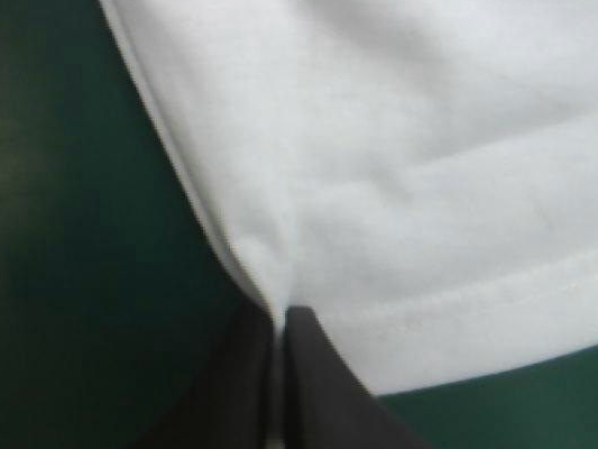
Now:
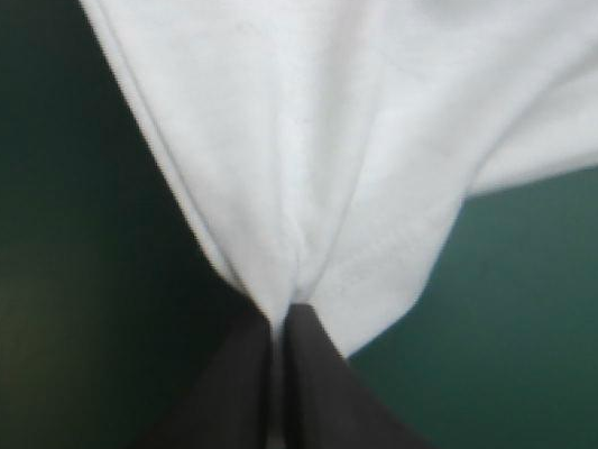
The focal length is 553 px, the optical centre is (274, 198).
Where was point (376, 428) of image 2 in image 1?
on the gripper
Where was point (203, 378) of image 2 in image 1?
on the gripper
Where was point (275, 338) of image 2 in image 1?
on the gripper
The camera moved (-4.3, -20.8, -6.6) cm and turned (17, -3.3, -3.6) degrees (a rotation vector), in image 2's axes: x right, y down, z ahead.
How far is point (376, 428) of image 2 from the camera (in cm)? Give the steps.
Same point in image 1: it moves with the camera, so can't triangulate
Depth ≈ 7.3 cm
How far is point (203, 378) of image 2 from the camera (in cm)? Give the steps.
Same point in image 1: it moves with the camera, so can't triangulate
Depth ≈ 8.6 cm
